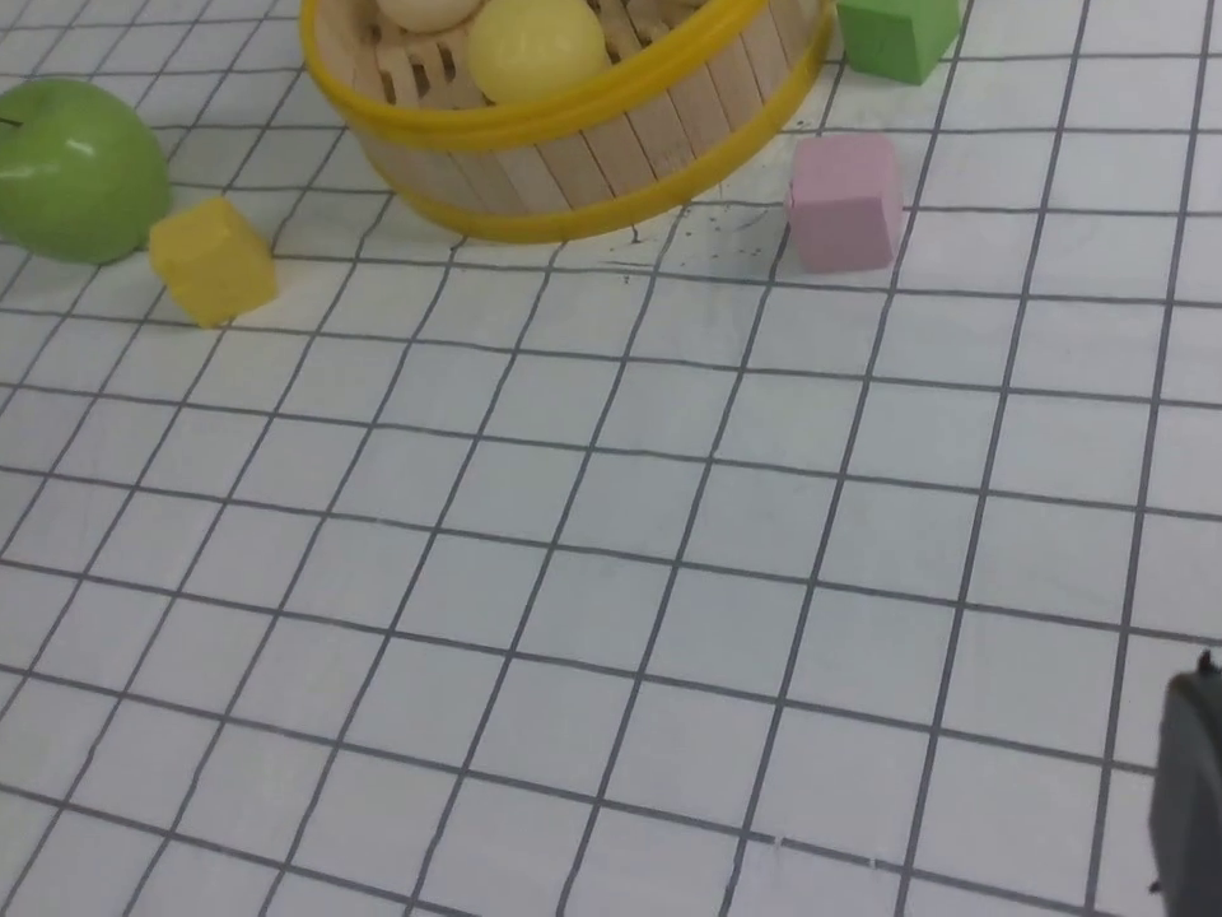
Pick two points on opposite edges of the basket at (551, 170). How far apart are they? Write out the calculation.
True span ≈ 17.7 cm
Edge pixels: (345, 120), (786, 120)
Span in the image = 786 - 345 = 441 px
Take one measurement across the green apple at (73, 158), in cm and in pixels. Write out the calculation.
True span ≈ 7.9 cm
Edge pixels: (17, 244), (115, 96)
Span in the image = √((115 - 17)² + (244 - 96)²) = 178 px
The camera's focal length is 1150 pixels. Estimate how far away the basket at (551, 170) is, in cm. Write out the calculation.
Distance = focal length × true span / span in the image = 1150 × 17.7 / 441 = 46.2 cm
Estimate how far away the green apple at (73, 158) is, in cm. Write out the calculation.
Distance = focal length × true span / span in the image = 1150 × 7.9 / 178 = 51.0 cm
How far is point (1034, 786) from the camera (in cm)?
32.2
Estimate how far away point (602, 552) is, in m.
0.398
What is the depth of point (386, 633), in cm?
40.4
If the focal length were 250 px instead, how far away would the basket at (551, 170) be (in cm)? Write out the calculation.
Distance = focal length × true span / span in the image = 250 × 17.7 / 441 = 10.0 cm
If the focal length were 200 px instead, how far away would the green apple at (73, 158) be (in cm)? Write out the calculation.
Distance = focal length × true span / span in the image = 200 × 7.9 / 178 = 8.9 cm
